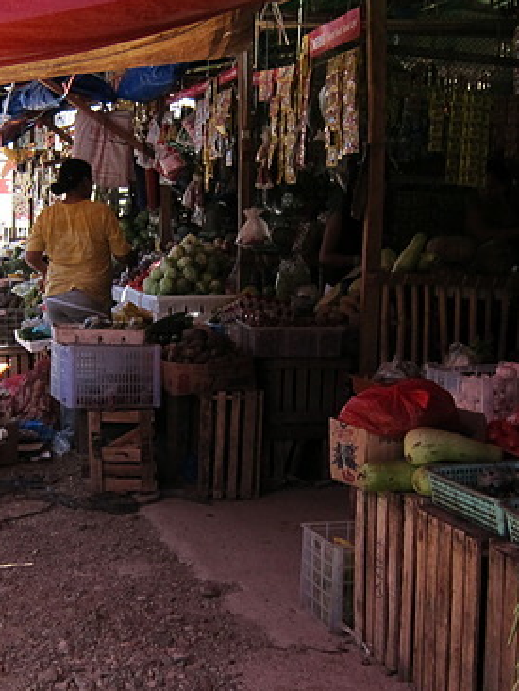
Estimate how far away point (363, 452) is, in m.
4.561
